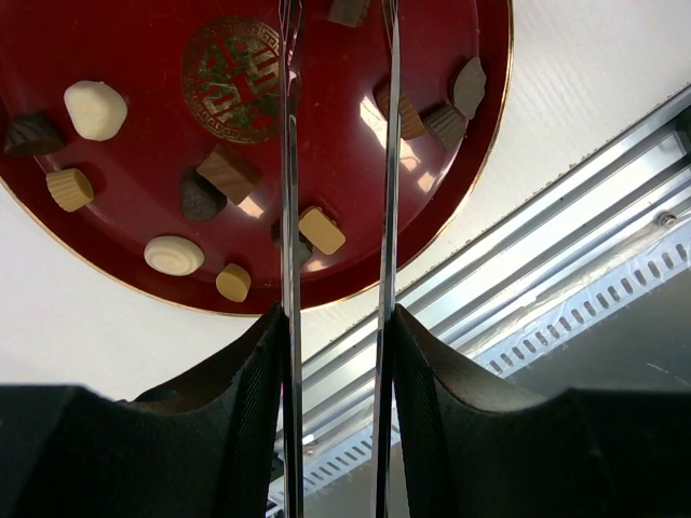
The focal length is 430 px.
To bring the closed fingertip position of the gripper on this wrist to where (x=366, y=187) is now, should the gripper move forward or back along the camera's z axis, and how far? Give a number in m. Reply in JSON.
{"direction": "forward", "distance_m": 0.131}

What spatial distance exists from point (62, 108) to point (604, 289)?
0.40 metres

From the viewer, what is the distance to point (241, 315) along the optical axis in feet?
0.98

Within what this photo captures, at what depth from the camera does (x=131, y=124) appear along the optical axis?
0.843 feet

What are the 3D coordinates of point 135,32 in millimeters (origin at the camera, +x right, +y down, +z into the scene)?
(-118, -128, 234)

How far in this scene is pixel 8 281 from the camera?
1.013ft

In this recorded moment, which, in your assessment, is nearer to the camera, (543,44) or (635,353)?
(543,44)

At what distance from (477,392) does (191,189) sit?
0.23m

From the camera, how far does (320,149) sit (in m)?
0.27

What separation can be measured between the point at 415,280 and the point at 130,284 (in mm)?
202

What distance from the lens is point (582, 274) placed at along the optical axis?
324 mm

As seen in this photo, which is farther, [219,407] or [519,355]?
[519,355]

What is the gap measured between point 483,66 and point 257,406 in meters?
0.23

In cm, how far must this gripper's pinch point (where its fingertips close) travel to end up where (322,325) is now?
19.4

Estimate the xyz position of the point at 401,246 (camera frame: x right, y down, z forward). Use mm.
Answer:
(37, -10, 291)

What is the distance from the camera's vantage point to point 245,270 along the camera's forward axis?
30.5cm

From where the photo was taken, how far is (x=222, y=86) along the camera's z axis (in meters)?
0.25

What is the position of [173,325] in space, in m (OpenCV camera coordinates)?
(-0.137, 0.051, 0.333)

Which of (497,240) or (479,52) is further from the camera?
(497,240)

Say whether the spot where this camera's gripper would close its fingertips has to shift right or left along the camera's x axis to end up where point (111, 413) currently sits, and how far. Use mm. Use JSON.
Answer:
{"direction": "left", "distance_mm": 18}

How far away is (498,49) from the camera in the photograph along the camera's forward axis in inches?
9.05

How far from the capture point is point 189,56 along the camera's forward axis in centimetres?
24.0

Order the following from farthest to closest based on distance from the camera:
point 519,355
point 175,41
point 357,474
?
1. point 357,474
2. point 519,355
3. point 175,41

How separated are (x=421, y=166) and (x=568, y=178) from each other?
104 mm

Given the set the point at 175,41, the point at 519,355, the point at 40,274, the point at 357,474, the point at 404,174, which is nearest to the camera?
the point at 175,41

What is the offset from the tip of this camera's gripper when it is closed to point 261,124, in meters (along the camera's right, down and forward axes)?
(-0.049, -0.102, 0.111)

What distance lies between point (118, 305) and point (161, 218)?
0.09 meters
